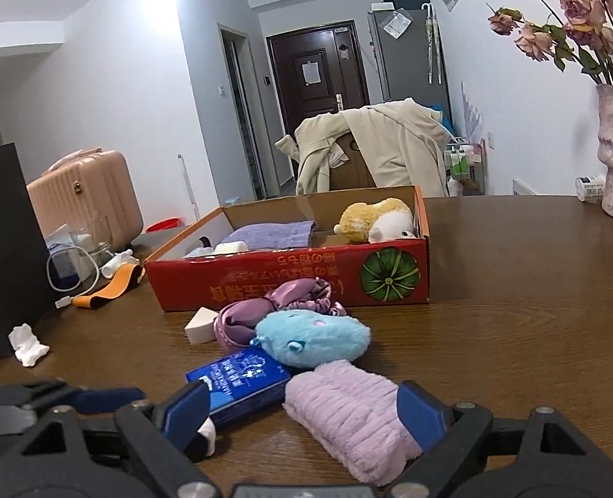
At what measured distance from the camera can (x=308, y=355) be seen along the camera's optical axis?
0.251 meters

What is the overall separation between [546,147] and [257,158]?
3.401 meters

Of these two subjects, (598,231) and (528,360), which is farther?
(598,231)

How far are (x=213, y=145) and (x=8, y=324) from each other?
2778mm

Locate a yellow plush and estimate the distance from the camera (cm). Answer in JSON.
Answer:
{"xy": [370, 218], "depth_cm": 49.6}

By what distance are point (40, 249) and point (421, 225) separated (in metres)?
0.678

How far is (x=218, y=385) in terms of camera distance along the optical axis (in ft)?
0.828

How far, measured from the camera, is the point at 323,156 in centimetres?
122.0

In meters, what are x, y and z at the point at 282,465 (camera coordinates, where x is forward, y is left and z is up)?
(0.204, 0.016, -0.138)

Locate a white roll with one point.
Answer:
(231, 247)

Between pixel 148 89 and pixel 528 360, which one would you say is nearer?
pixel 528 360

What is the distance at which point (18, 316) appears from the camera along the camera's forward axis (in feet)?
1.505

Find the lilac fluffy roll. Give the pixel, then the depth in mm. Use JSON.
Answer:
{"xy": [353, 424], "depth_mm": 182}

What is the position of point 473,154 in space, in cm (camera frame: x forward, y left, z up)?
(189.5, -95.3, 57.2)

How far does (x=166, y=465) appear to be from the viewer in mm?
57

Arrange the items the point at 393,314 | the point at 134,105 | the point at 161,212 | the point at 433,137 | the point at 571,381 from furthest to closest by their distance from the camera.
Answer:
the point at 161,212, the point at 134,105, the point at 433,137, the point at 393,314, the point at 571,381

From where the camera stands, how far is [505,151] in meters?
1.469

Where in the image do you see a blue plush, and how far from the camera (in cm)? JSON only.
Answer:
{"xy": [314, 338], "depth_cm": 25.3}

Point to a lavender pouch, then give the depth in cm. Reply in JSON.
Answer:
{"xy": [273, 233], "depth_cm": 54.4}

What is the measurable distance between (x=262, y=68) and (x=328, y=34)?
972 mm

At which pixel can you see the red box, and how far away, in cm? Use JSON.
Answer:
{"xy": [293, 272], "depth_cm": 37.0}

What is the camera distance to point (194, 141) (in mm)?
2835

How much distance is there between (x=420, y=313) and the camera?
0.339m
